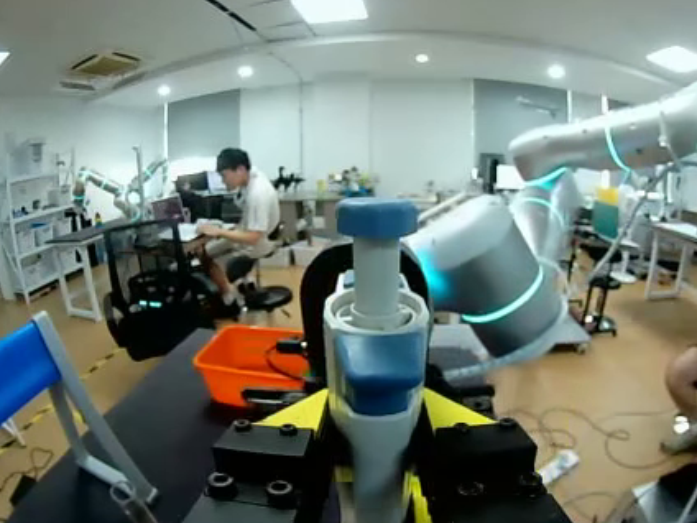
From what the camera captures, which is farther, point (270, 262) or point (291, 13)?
point (270, 262)

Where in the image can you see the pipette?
(375, 395)

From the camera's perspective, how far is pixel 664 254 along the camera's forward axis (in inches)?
127.02

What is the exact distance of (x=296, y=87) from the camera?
503.2 centimetres

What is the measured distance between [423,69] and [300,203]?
8.476 feet

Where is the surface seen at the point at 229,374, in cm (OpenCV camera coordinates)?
(-19.5, 18.1, 52.3)

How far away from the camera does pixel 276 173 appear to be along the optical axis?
214.24 inches

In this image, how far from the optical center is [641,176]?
399.9 cm

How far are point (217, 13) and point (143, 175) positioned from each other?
164.5cm

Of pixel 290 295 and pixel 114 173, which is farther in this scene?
pixel 114 173

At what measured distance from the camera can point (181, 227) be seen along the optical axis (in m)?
2.300

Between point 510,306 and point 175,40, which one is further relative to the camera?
point 175,40

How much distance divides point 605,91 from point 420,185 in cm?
345.9

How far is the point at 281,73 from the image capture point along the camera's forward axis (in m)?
4.480

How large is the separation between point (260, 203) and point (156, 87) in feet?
11.936

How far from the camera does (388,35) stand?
3126mm

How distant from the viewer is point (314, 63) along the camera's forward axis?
4.101m

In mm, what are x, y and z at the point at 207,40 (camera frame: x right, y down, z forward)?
(-1562, -2377, 3003)
